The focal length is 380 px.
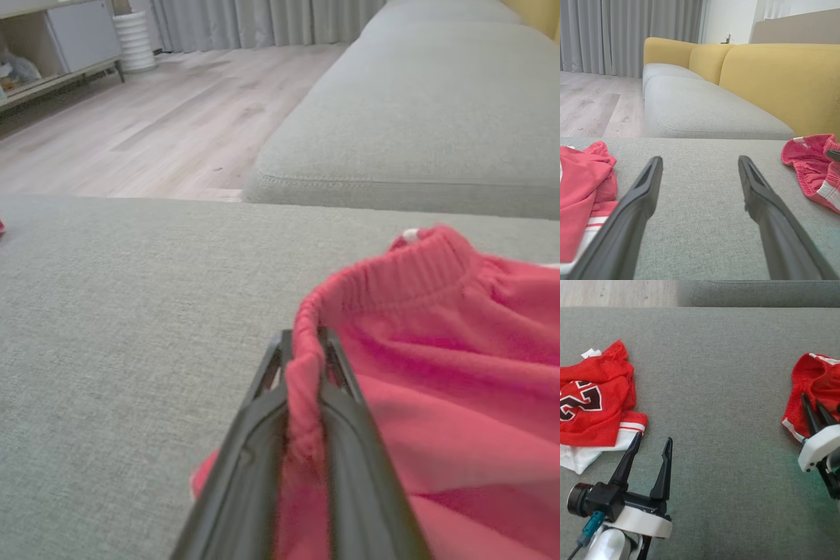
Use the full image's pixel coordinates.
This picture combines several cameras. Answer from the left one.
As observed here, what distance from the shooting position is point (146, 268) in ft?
0.900

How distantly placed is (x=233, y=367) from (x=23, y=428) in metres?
0.101

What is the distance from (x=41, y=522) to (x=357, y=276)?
6.21 inches

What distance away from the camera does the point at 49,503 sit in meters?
0.149

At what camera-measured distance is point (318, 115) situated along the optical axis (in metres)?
0.582

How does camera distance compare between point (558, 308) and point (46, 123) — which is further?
point (46, 123)

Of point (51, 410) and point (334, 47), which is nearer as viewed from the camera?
point (51, 410)

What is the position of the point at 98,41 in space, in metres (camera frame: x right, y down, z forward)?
(-1.109, -1.461, 2.492)

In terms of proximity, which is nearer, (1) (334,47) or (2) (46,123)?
(2) (46,123)

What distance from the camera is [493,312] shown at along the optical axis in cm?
15.8

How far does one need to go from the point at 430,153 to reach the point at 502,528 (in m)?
0.428

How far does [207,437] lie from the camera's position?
6.30 inches

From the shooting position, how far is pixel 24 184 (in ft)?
5.034

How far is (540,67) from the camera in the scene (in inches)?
26.04

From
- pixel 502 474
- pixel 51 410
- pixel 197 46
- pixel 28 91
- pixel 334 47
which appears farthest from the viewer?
pixel 197 46

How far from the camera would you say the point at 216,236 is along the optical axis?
1.009 ft

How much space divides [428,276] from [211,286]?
0.136 meters

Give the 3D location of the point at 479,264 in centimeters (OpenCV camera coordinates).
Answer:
(8.9, -0.7, 16.8)

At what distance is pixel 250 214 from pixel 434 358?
22.1 cm

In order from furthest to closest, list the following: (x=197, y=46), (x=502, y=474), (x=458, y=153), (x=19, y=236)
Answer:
(x=197, y=46) > (x=458, y=153) > (x=19, y=236) > (x=502, y=474)

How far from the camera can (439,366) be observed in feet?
0.492

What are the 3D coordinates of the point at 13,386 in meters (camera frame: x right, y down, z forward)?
(-0.138, 0.055, 0.200)

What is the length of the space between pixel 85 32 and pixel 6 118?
0.690m
